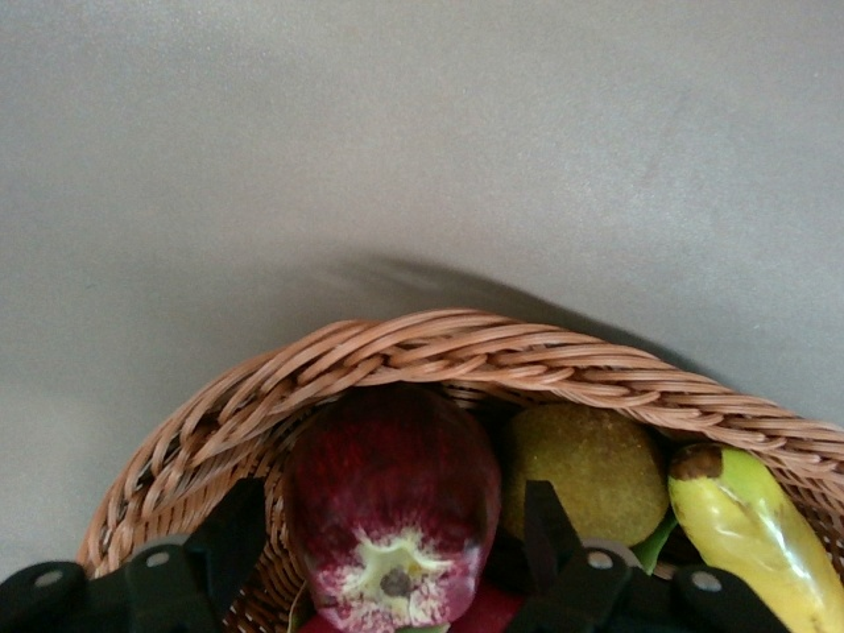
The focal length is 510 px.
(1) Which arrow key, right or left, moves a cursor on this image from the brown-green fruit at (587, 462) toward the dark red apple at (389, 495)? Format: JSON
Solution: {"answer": "left"}
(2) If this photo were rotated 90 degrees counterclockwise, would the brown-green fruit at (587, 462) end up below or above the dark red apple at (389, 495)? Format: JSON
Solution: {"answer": "above"}
